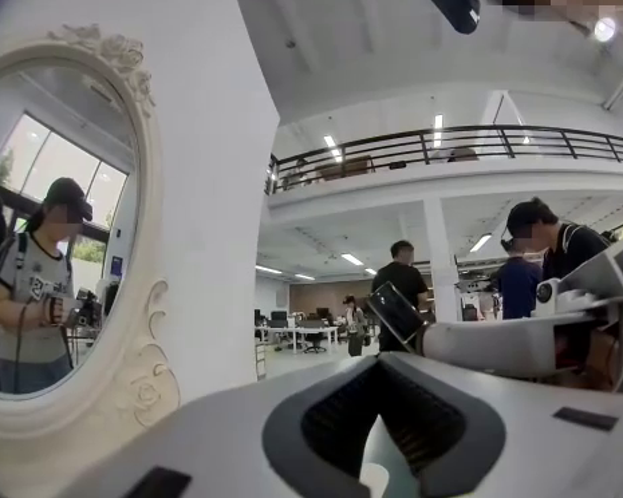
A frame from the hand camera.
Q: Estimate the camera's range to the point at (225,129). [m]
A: 0.64
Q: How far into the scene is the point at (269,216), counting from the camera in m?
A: 3.11
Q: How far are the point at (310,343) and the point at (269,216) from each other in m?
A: 3.06
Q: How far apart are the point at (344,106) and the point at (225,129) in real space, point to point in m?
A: 3.79
